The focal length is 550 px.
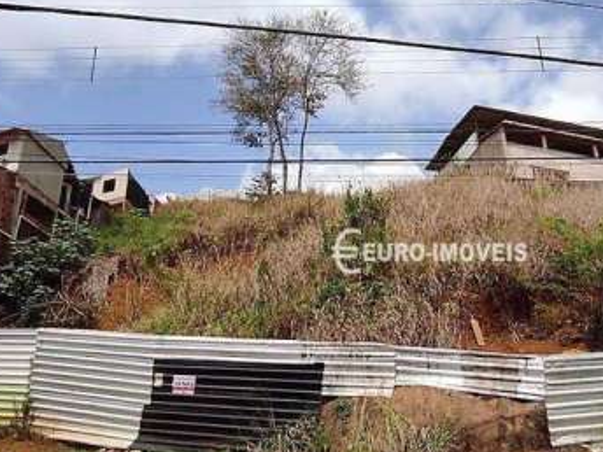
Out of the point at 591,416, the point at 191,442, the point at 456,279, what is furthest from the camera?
the point at 456,279

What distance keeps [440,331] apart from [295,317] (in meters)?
2.38

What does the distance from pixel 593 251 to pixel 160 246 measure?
10592 millimetres

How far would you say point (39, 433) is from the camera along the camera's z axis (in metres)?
8.54

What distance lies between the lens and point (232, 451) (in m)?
7.15

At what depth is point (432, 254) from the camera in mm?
9563

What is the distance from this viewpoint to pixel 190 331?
951cm

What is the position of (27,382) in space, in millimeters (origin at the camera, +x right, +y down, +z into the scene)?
(-3936, 2311, 8901)

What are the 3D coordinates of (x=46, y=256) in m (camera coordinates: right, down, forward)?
(-6.32, 0.78, 15.24)

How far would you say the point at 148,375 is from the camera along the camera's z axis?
7.84 metres

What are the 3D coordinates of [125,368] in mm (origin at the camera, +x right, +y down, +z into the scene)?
(-2335, 1959, 8042)

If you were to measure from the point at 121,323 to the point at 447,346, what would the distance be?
7.14 metres

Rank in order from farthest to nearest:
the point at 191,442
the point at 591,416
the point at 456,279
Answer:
the point at 456,279
the point at 191,442
the point at 591,416

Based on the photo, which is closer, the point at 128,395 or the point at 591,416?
the point at 591,416

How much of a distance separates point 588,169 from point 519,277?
2306cm

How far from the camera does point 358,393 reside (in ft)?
22.4

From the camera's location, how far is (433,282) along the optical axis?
8.92 metres

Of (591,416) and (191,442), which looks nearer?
(591,416)

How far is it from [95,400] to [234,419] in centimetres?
217

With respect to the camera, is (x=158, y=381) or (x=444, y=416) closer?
(x=444, y=416)

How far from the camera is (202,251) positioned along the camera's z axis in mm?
14531

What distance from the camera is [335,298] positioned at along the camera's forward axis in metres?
8.93

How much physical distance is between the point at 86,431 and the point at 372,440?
4214 millimetres
